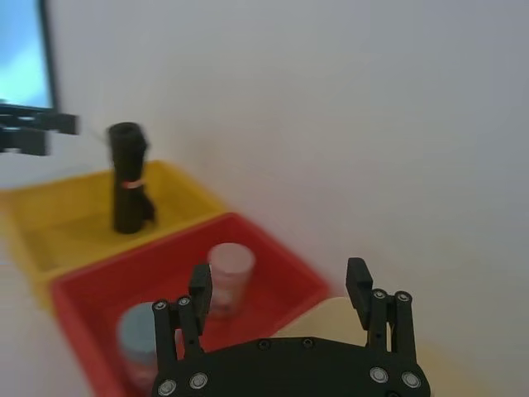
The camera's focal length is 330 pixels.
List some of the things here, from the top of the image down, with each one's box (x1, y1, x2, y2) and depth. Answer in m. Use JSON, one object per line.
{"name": "monitor", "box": [0, 0, 58, 112], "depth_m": 0.801}
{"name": "black umbrella", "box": [108, 122, 155, 234], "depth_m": 0.392}
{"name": "yellow plastic bin", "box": [0, 161, 226, 310], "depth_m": 0.446}
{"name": "red plastic bin", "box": [52, 213, 328, 397], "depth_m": 0.337}
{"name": "jar with pink lid", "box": [209, 242, 255, 318], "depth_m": 0.351}
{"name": "beige round object", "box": [275, 298, 495, 397], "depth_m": 0.360}

